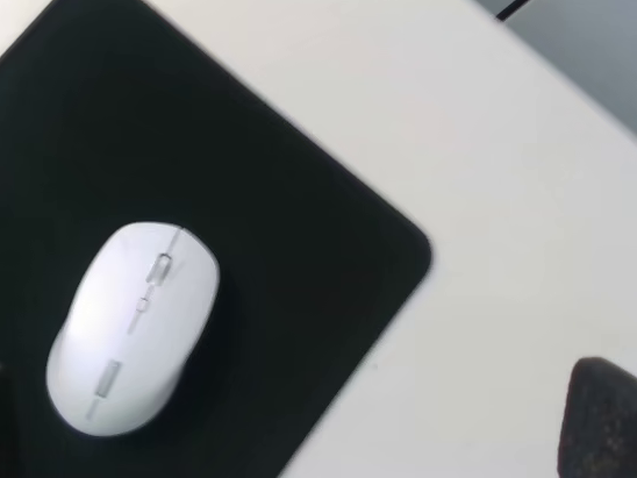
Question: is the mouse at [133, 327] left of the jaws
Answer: yes

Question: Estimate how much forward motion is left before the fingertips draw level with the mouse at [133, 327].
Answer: around 168mm

